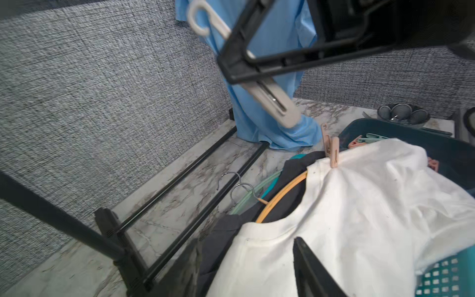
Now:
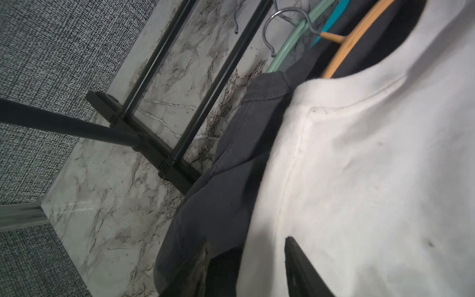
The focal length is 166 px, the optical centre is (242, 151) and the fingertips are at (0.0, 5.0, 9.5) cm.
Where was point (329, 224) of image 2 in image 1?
out of view
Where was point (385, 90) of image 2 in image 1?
[287, 233]
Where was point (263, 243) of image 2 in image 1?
out of view
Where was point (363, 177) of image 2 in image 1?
[275, 288]
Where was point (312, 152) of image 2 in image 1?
[246, 267]
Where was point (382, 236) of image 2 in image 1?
out of view
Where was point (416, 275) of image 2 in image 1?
out of view
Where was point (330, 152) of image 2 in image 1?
[256, 268]
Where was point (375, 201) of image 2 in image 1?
out of view
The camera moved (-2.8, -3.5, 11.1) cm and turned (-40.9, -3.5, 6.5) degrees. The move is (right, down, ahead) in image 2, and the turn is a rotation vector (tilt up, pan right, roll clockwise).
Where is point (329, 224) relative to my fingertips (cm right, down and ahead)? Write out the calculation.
Same point in image 1: out of view, so can't triangulate
Depth ≈ 11.4 cm
Right of the camera ≈ 6.0 cm
Down from the camera ≈ 4.7 cm
Offset = (right, down, depth) - fingertips = (6.0, 4.7, 11.4) - (0.0, 5.0, 9.5) = (6.0, -0.3, 1.9) cm
Between the fingers? no
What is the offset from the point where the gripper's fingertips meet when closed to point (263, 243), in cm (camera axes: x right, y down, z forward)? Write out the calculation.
Same point in image 1: out of view, so can't triangulate
Depth ≈ 10.3 cm
Right of the camera ≈ 1.3 cm
Down from the camera ≈ 5.4 cm
Offset = (right, down, depth) - fingertips = (1.3, 5.4, 10.3) - (0.0, 5.0, 9.5) = (1.3, 0.4, 0.8) cm
Between the fingers? maybe
